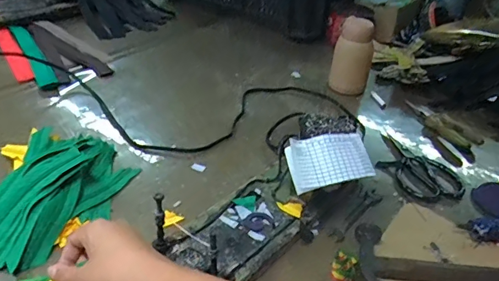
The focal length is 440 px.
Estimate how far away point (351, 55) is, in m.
0.81
